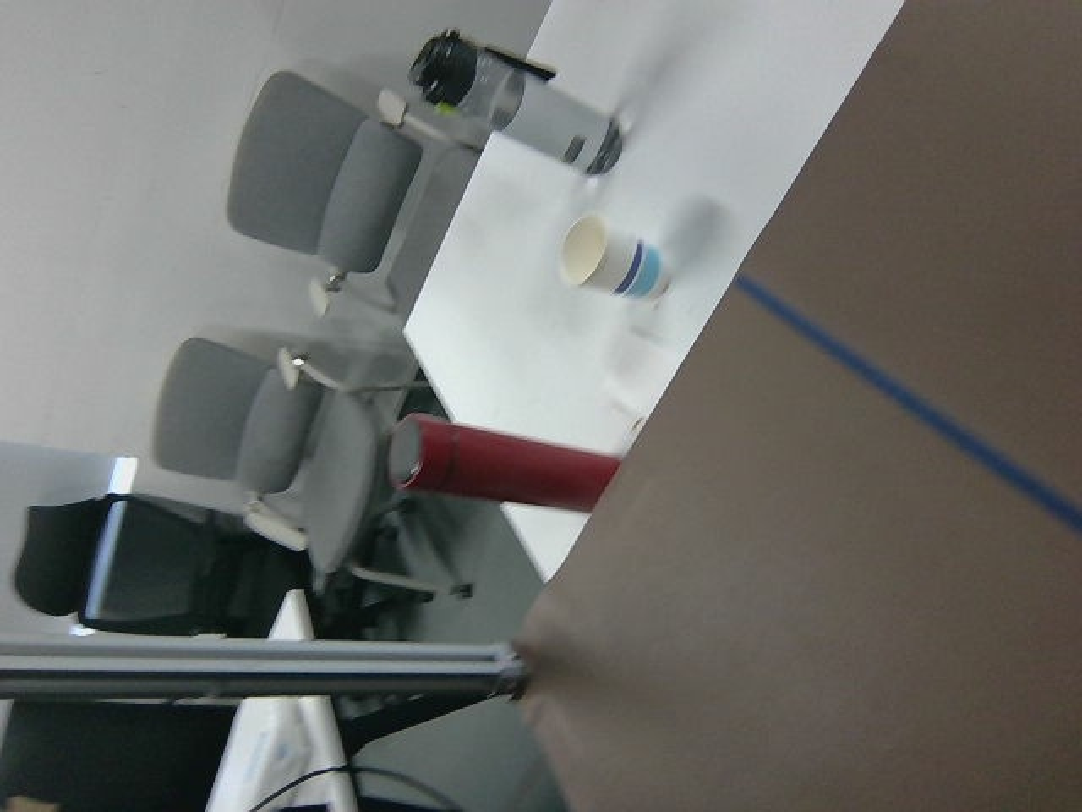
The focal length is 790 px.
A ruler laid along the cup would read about 99 millimetres.
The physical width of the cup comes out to 58 millimetres.
